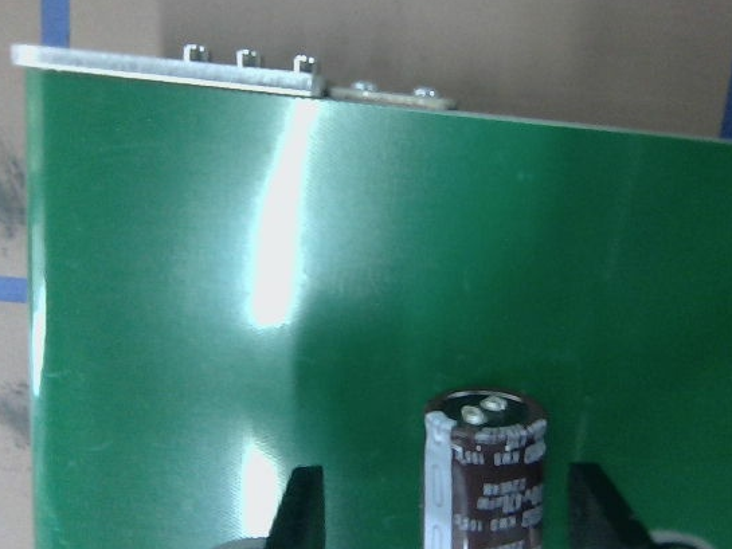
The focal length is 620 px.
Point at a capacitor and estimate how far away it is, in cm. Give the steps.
Location: (482, 489)
Edges: (423, 490), (541, 492)
Size in pixels = √((541 - 423)² + (492 - 490)²) = 118 px
Actual size ≈ 3.0 cm
Depth = focal length · actual size / size in pixels = 620 · 3.0 / 118 = 15.8 cm
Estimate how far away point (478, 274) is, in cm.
16.3
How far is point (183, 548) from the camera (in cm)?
18.2
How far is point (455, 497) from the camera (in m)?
0.15
